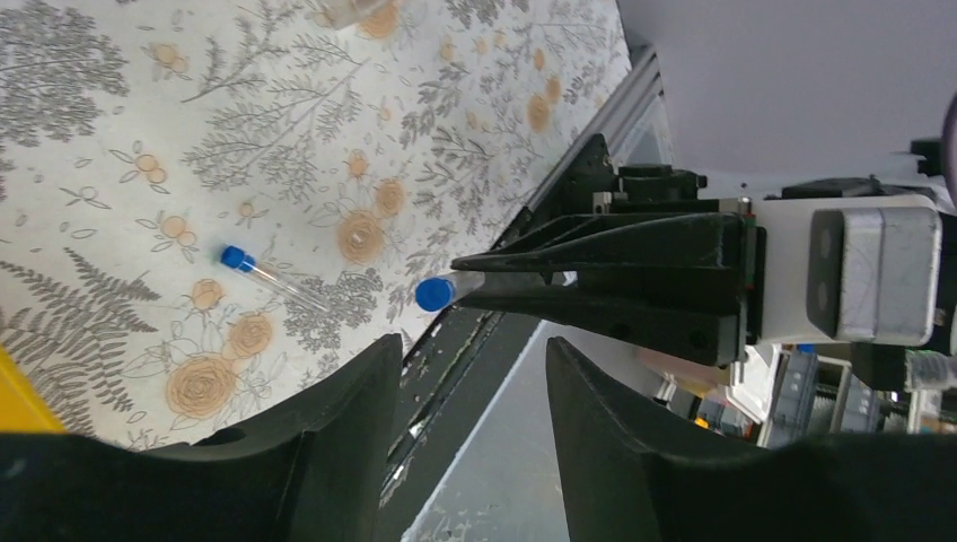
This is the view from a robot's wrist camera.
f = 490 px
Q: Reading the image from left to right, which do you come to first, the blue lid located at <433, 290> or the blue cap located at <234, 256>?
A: The blue cap
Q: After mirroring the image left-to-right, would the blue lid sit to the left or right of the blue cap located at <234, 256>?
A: Left
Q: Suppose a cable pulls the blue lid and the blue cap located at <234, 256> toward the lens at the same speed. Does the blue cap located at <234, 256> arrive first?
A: No
